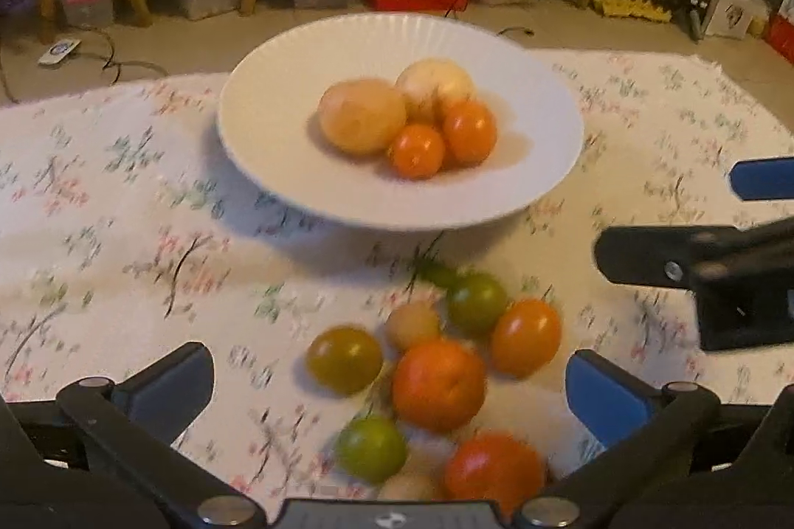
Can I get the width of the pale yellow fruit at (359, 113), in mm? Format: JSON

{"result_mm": 49}

